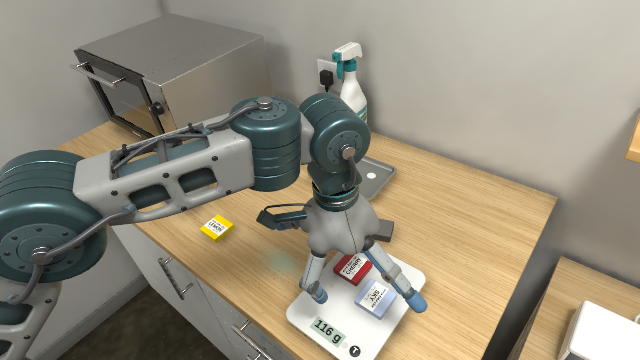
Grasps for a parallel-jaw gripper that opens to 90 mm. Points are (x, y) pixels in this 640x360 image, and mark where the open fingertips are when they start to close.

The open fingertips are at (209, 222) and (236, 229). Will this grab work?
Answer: Yes

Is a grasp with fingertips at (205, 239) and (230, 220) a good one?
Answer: Yes

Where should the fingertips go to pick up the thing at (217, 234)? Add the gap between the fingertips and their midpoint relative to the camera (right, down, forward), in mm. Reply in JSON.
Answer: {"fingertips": [[203, 240], [233, 221]], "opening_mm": 77, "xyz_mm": [-225, 113, 837]}

